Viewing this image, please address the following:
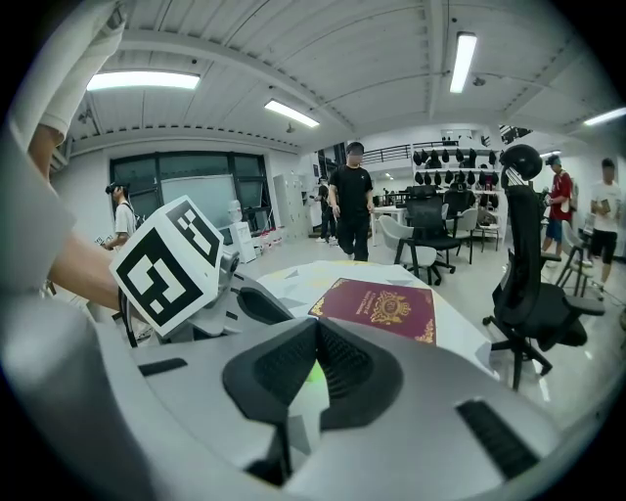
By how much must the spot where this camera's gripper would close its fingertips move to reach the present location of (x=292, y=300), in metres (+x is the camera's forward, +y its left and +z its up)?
(0.286, 0.062, -0.096)

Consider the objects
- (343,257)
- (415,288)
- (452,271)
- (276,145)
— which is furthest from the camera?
(276,145)

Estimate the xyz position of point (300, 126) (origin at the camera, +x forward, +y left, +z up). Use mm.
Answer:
(2896, 406, 2837)

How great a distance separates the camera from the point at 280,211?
151.43 inches

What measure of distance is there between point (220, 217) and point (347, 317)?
12.242 ft

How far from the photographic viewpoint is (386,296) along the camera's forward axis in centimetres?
27.6

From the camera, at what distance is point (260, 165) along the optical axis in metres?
3.665

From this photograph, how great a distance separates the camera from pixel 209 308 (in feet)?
0.326

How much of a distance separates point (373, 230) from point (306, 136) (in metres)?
3.132

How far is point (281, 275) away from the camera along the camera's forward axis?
1.811 feet

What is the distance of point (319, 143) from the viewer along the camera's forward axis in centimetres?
374.3

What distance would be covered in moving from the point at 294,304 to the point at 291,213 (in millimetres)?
3575

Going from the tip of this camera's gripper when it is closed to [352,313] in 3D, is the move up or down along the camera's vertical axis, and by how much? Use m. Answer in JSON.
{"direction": "down", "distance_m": 0.068}

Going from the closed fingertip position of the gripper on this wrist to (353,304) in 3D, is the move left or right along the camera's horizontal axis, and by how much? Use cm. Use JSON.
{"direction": "right", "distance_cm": 7.7}

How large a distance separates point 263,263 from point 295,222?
1559mm

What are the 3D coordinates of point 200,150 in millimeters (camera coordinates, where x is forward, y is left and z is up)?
(2329, 2541, 2091)

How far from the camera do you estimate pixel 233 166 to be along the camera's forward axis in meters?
3.018

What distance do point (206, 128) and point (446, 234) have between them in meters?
4.465

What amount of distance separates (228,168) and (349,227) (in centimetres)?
333.9

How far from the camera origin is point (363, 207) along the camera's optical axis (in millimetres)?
1680

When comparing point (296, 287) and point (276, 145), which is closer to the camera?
point (296, 287)

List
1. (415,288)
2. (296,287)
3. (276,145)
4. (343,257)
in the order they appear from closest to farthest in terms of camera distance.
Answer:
(415,288)
(296,287)
(343,257)
(276,145)

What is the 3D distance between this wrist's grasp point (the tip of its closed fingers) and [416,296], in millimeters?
260

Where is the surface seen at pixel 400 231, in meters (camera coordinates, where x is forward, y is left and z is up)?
(1.412, -0.855, 0.164)

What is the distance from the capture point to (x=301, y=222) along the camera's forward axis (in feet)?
13.293

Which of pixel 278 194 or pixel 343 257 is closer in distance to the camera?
pixel 343 257

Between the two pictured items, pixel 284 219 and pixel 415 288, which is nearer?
pixel 415 288
